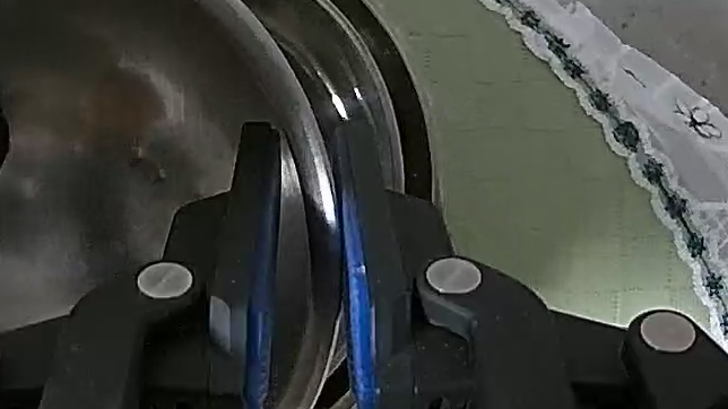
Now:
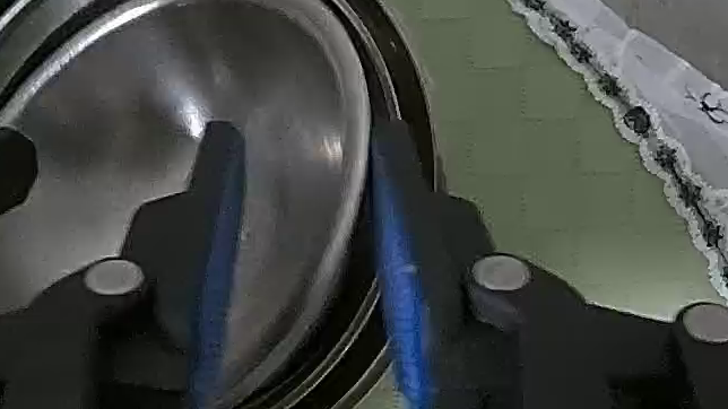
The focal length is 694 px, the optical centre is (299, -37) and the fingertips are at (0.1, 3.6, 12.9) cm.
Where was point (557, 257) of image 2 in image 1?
[551, 266]
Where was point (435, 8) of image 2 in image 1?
[434, 24]
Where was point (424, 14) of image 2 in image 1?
[422, 29]
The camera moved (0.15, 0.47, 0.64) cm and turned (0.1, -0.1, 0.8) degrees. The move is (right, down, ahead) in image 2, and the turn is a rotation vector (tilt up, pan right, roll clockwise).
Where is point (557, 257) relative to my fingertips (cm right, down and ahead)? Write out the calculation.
In image 1: (551, 266)
Lens distortion: too large to triangulate
Estimated depth ≈ 17.2 cm
Right of the camera ≈ 7.2 cm
Down from the camera ≈ 8.2 cm
From the fingertips = (right, down, depth) − fingertips = (7.2, 8.2, 17.2) − (0.1, 3.6, 12.9) = (7.1, 4.6, 4.3) cm
Between the fingers? no
